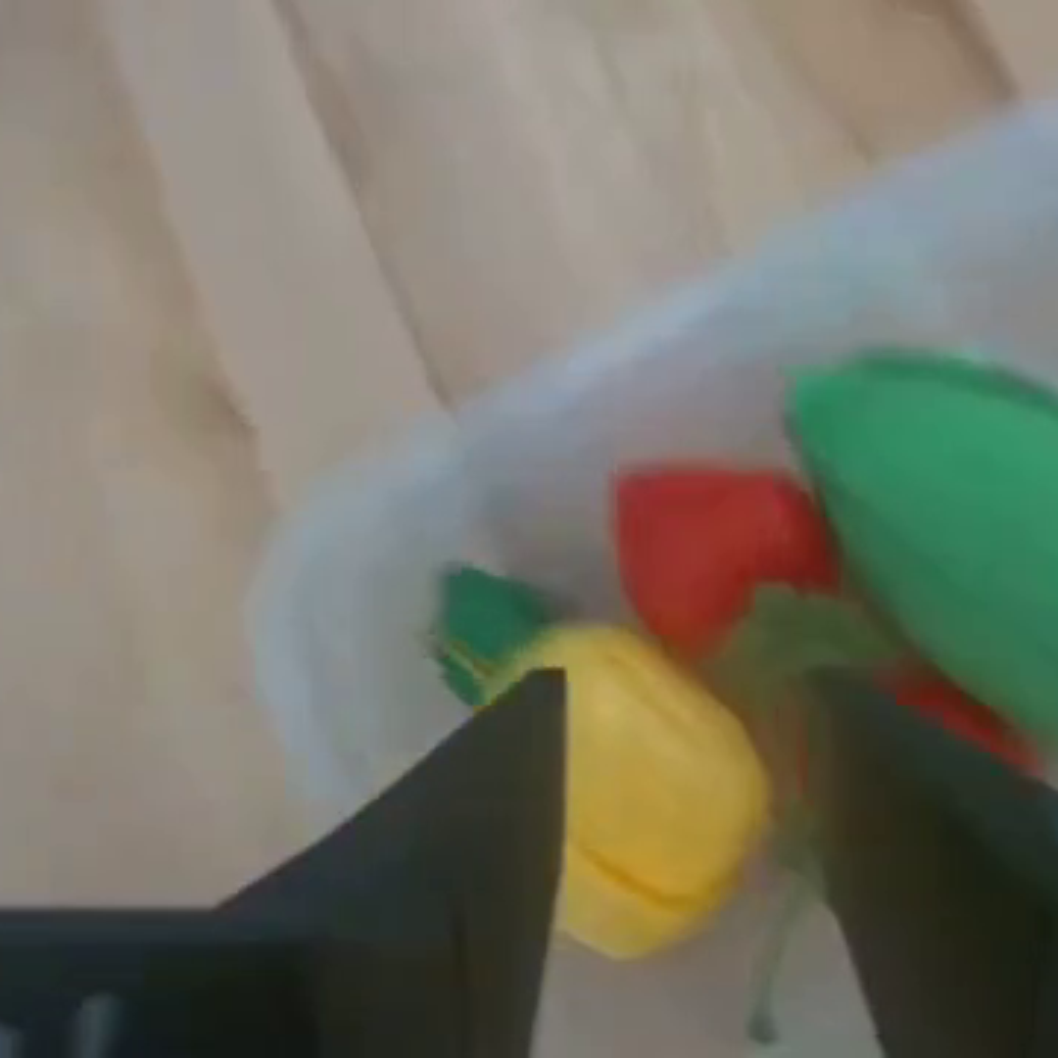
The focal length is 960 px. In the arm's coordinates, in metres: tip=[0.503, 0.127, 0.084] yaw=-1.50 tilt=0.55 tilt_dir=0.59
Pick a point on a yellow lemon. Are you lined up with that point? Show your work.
Yellow lemon: at (630, 780)
Going straight down, the gripper lands at: (758, 681)
Offset right in the image ≈ -0.020 m
Offset up in the image ≈ -0.016 m
Image right, in the arm's axes = (cos(yaw), sin(yaw)) = (cos(-1.50), sin(-1.50)) = (0.071, -0.997)
Image up, in the arm's axes = (-sin(yaw), cos(yaw)) = (0.997, 0.071)
Move = offset right * image right + offset up * image up = -0.020 * (0.071, -0.997) + (-0.016) * (0.997, 0.071) = (-0.017, 0.019) m
Target = tip + move = (0.503, 0.127) + (-0.017, 0.019) = (0.486, 0.146) m
Length of the move = sqrt((-0.017)^2 + 0.019^2) = 0.025 m
Lined up (within 0.02 m)? 0.025 >= 0.02, so no
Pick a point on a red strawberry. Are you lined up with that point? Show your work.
Red strawberry: at (721, 545)
Going straight down, the gripper lands at: (758, 681)
Offset right in the image ≈ -0.006 m
Offset up in the image ≈ 0.023 m
Image right, in the arm's axes = (cos(yaw), sin(yaw)) = (cos(-1.50), sin(-1.50)) = (0.071, -0.997)
Image up, in the arm's axes = (-sin(yaw), cos(yaw)) = (0.997, 0.071)
Move = offset right * image right + offset up * image up = -0.006 * (0.071, -0.997) + 0.023 * (0.997, 0.071) = (0.023, 0.008) m
Target = tip + move = (0.503, 0.127) + (0.023, 0.008) = (0.526, 0.135) m
Length of the move = sqrt(0.023^2 + 0.008^2) = 0.024 m
Lined up (within 0.02 m)? 0.024 >= 0.02, so no
